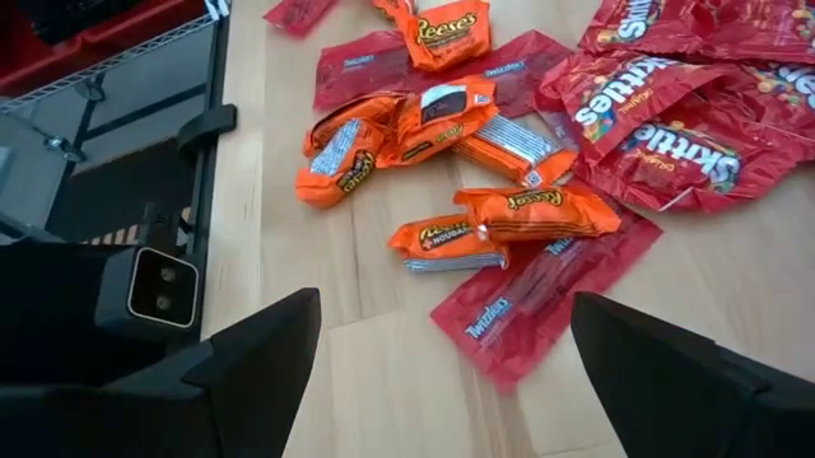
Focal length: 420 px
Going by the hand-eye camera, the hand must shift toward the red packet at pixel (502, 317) down.
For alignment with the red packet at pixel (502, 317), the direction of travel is right.
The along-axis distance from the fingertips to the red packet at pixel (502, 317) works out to 76 mm.
